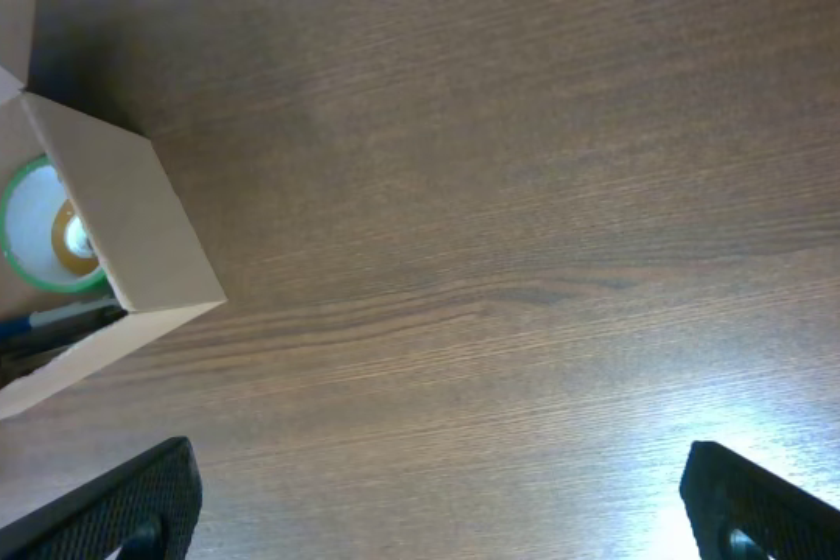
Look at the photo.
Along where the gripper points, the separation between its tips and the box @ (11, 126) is 0.233 meters.
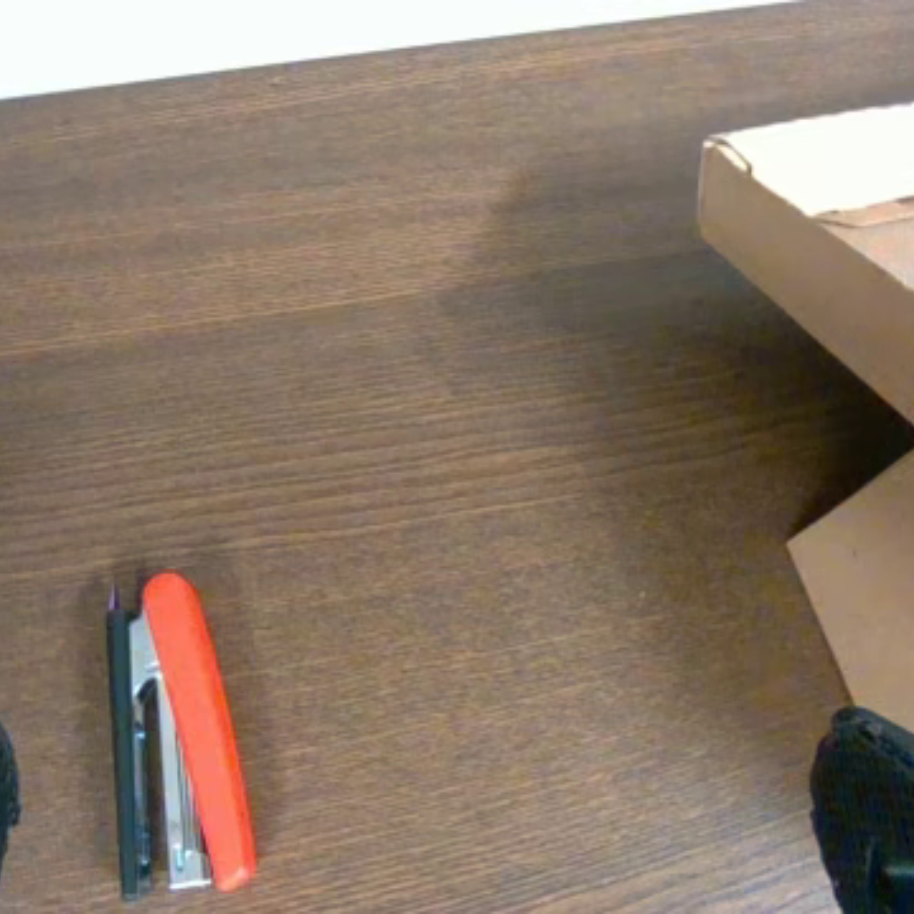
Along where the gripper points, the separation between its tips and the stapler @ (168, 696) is 0.141 meters.
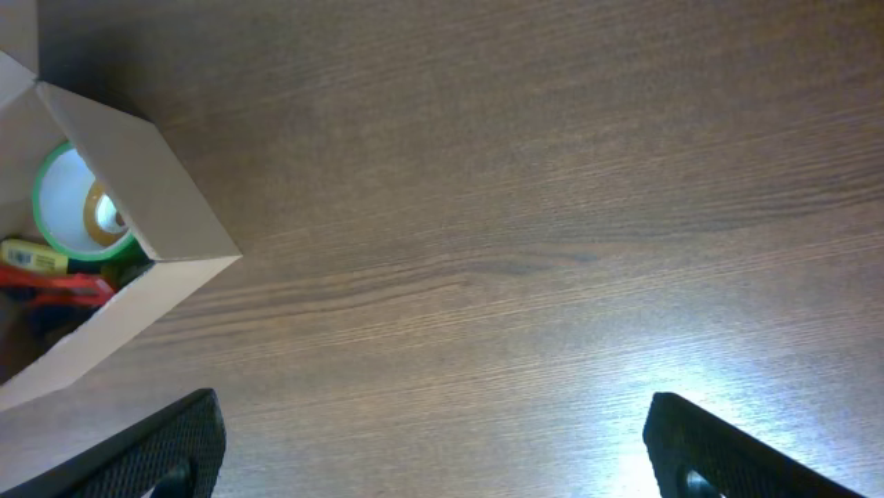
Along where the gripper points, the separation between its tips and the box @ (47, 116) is 0.234 meters.
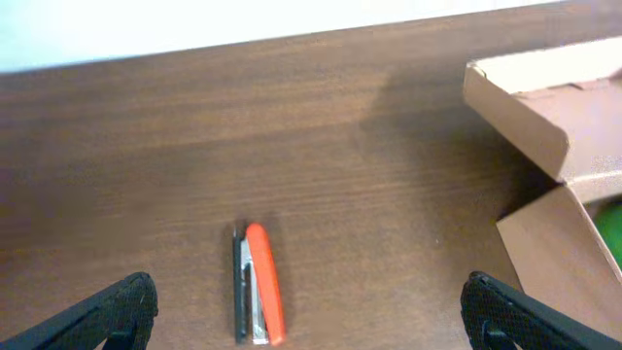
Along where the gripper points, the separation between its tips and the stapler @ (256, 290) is 0.137 meters.
